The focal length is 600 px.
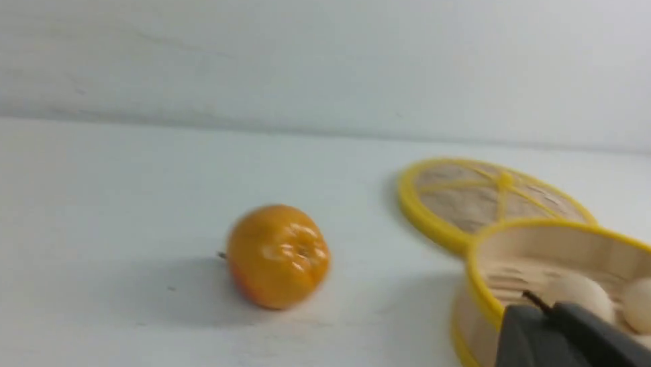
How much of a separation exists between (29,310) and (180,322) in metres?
0.11

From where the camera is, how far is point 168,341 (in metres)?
0.42

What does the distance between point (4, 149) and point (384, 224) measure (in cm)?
40.7

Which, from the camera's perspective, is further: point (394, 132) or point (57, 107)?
point (394, 132)

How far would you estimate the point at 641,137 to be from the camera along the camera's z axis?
94.5cm

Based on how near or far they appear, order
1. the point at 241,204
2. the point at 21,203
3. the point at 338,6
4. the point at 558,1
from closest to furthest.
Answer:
the point at 21,203
the point at 241,204
the point at 338,6
the point at 558,1

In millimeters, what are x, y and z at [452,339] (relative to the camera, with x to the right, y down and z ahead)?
(99, 122, 478)

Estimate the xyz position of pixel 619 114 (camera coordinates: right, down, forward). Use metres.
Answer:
(0.433, -0.101, 0.915)

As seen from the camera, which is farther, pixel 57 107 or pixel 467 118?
pixel 467 118

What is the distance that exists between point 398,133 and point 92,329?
529 millimetres

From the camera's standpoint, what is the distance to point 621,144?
0.94 metres

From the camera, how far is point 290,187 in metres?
0.67

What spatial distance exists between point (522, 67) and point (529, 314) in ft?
2.58

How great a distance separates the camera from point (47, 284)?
17.90 inches

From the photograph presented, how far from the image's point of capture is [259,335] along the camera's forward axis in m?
0.44

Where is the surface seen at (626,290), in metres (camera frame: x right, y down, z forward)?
(0.244, 0.087, 0.502)

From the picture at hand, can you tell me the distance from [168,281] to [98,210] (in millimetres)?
126

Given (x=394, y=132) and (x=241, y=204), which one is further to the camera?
(x=394, y=132)

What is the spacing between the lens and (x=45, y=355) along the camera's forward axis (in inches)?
15.42

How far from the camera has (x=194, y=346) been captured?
42.3 centimetres

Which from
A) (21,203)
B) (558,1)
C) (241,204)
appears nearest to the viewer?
(21,203)

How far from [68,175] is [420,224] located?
0.36 metres

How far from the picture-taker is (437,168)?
27.85 inches
